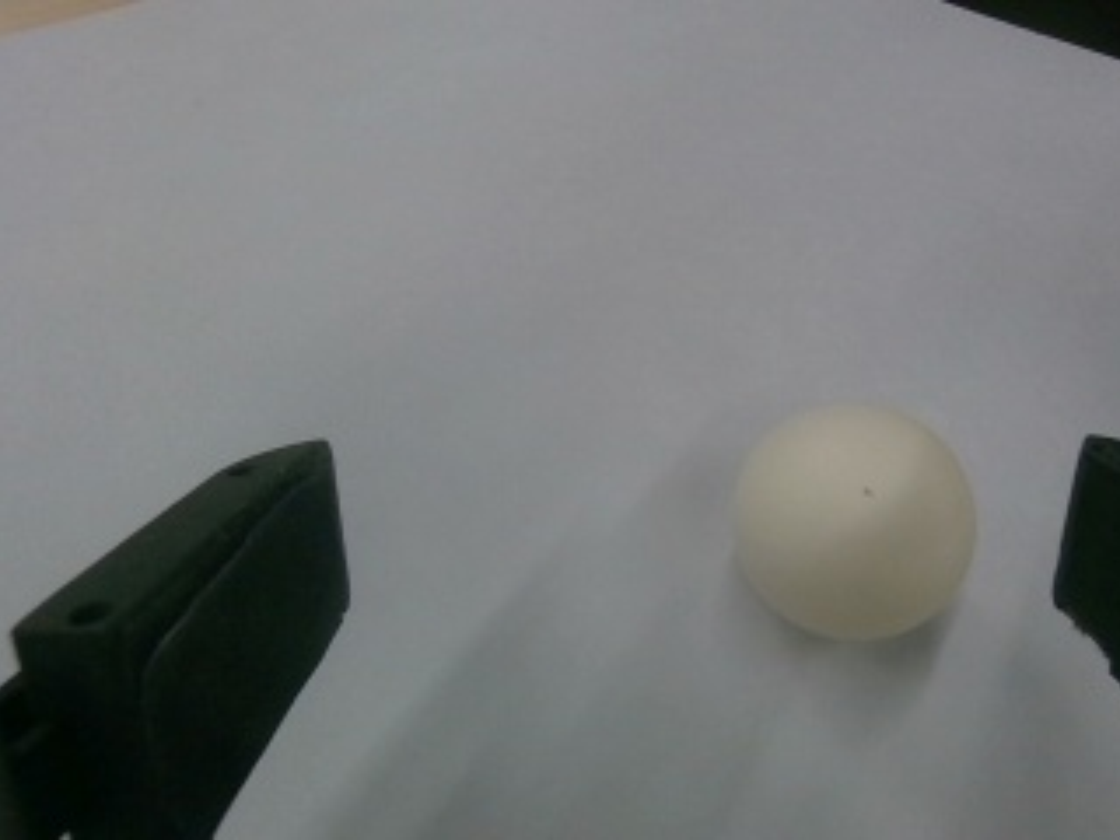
(1) Set the gripper width for the white ball at (852, 484): how wide is it?
A: 328 millimetres
B: 159 millimetres
C: 37 millimetres
D: 77 millimetres
Solution: C: 37 millimetres
(2) What's the range from the camera to the white ball at (852, 484)?
A: 53 millimetres
B: 115 millimetres
C: 78 millimetres
D: 169 millimetres
Solution: B: 115 millimetres
